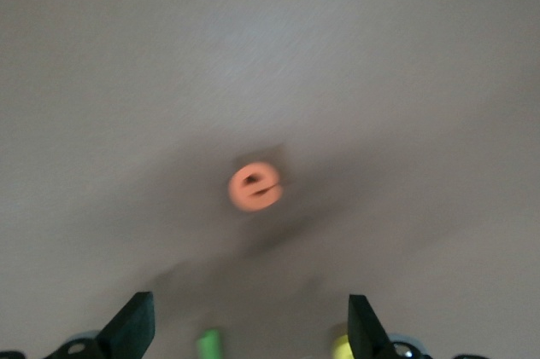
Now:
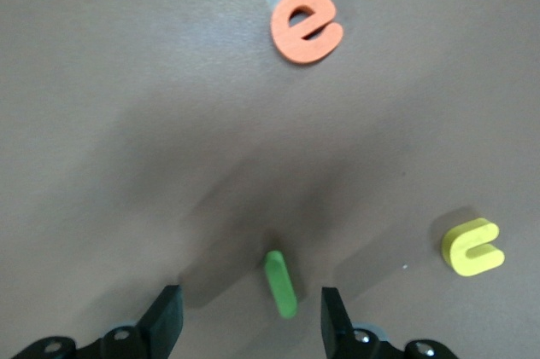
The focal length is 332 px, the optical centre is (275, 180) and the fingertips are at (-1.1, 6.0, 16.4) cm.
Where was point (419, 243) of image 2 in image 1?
[317, 342]
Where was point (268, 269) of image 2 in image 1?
[205, 341]
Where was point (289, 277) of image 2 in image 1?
[220, 351]
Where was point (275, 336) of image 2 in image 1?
out of view
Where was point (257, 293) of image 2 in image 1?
[194, 358]
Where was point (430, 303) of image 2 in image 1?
out of view
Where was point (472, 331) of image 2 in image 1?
out of view
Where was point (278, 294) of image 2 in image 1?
out of view
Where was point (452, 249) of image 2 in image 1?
[335, 352]
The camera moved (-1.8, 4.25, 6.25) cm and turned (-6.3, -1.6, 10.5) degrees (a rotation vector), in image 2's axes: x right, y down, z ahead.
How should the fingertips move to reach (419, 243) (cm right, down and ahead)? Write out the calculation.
Match in image 1: (317, 342)
Lens distortion: small
Without the rotation = (317, 342) rotated by (6.3, 1.6, -10.5) degrees = (349, 289)
Disparity in x = 349 − 419 = -70 px
Pixels from centre = 349 − 275 = 74 px
Depth = (focal length × move right − pixels from centre × move ahead) / disparity = (332 × (-1.8) − 74 × 6.25) / (-70) = (-597.6 − 462.5) / (-70) = -1060.1 / (-70) = 15.1 cm
Right of the camera = (x − centre x) × depth / focal length = (419 − 275) × 15.1 / 332 = 6.5 cm
Down from the camera = (y − centre y) × depth / focal length = (243 − 180) × 15.1 / 332 = 2.9 cm
From the fingertips = (right, down, depth) − fingertips = (6.5, 2.9, 15.1) − (-1.1, 6.0, 16.4) = (7.6, -3.1, -1.3) cm
Between the fingers? no
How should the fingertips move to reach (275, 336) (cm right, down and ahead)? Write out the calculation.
Match in image 1: out of view, so can't triangulate
Depth by eye ≈ 16.5 cm
Right of the camera = (x − centre x) × depth / focal length = (275 − 275) × 16.5 / 332 = 0.0 cm
Down from the camera = (y − centre y) × depth / focal length = (336 − 180) × 16.5 / 332 = 7.8 cm
From the fingertips = (right, down, depth) − fingertips = (0.0, 7.8, 16.5) − (-1.1, 6.0, 16.4) = (1.1, 1.8, 0.1) cm
Between the fingers? no
